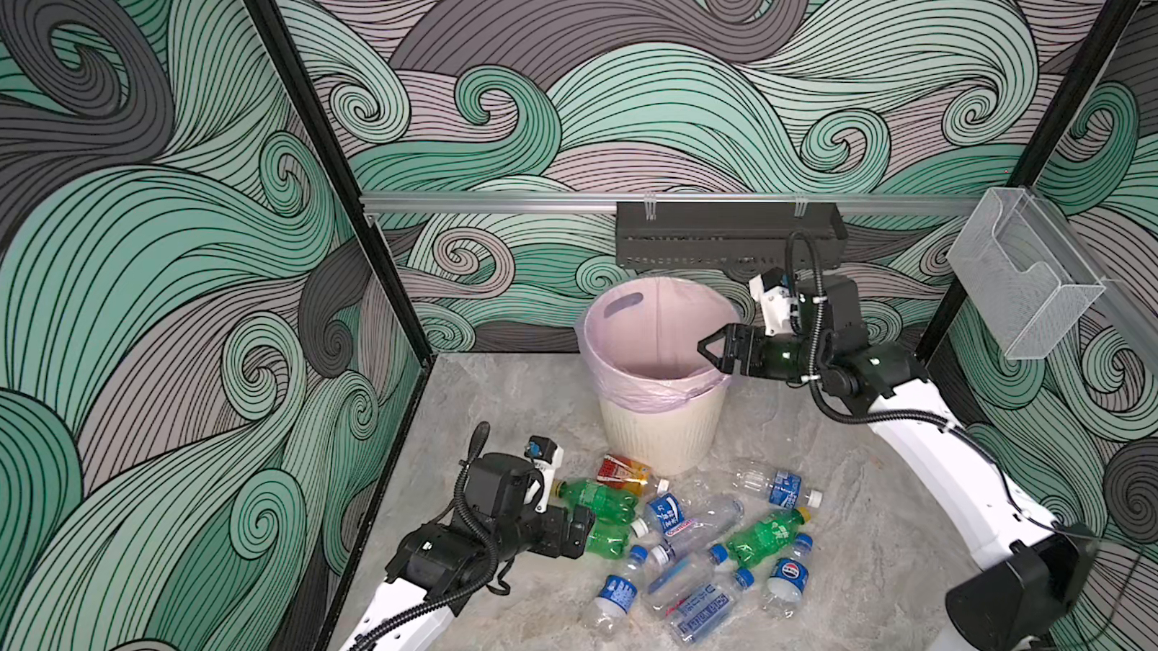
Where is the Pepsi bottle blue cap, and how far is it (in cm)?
(788, 577), 83.2 cm
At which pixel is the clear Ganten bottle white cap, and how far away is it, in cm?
(694, 515), 92.3 cm
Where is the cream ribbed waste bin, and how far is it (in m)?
(684, 441), 0.931 m
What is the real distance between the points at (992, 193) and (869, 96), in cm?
26.7
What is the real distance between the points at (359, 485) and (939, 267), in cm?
125.1
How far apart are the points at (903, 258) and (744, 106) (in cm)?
47.6
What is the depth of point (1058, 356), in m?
0.870
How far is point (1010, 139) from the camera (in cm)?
89.2
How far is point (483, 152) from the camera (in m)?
0.918
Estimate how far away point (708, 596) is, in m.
0.819
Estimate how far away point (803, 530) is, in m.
0.933
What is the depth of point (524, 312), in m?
1.195
